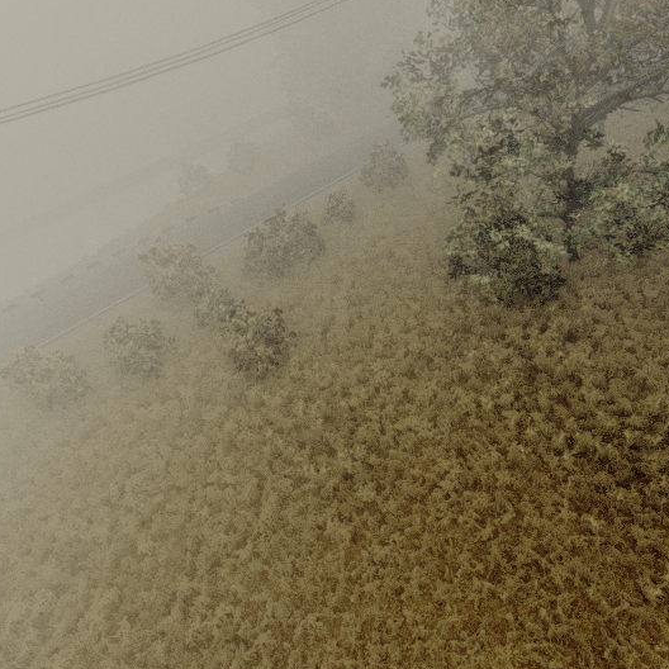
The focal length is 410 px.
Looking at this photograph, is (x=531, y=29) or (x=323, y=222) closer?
(x=531, y=29)

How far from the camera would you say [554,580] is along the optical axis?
8.55 metres

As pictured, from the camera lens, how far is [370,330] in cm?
1696

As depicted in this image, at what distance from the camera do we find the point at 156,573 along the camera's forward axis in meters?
11.9

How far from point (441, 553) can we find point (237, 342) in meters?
9.82

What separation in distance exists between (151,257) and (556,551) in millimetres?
21198

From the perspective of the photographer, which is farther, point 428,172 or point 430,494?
point 428,172

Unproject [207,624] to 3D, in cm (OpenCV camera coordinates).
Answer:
(-303, 691, 1020)

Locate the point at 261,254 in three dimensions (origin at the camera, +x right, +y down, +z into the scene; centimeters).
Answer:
(-375, -423, 2110)

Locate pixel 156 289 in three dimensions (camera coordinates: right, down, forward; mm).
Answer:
(-9930, -2583, 23098)

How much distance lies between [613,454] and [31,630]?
15.7 meters

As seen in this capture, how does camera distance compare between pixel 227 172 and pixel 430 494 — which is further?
pixel 227 172

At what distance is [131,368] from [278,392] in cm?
892

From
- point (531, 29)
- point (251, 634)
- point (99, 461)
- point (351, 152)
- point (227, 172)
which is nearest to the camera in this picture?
point (251, 634)

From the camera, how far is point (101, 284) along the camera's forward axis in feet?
95.9

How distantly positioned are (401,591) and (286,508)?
3708 mm

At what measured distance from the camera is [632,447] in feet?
33.4

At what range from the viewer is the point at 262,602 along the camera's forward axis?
412 inches

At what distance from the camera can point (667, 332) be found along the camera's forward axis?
475 inches

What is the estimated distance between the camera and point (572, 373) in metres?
12.3

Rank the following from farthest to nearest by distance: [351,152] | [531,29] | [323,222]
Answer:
[351,152], [323,222], [531,29]

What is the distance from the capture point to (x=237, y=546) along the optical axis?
11.8 meters
